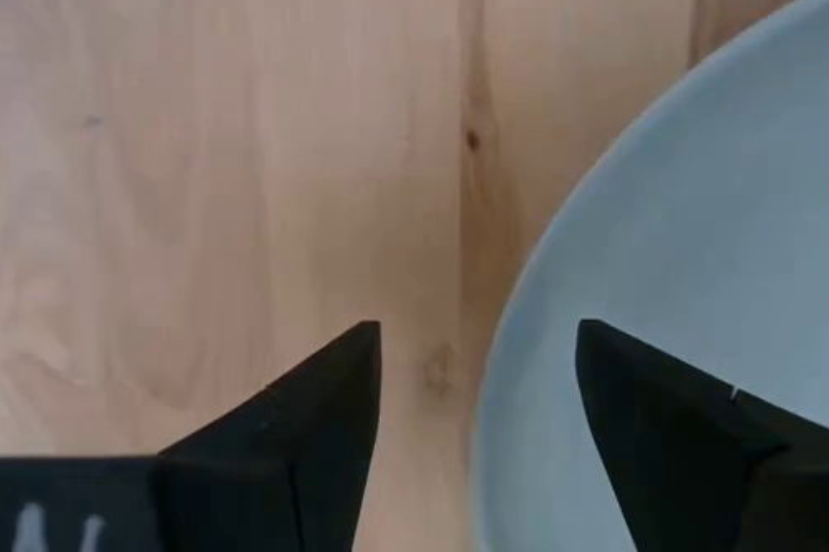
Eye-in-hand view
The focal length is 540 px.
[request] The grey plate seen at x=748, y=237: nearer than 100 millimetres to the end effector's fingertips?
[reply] yes
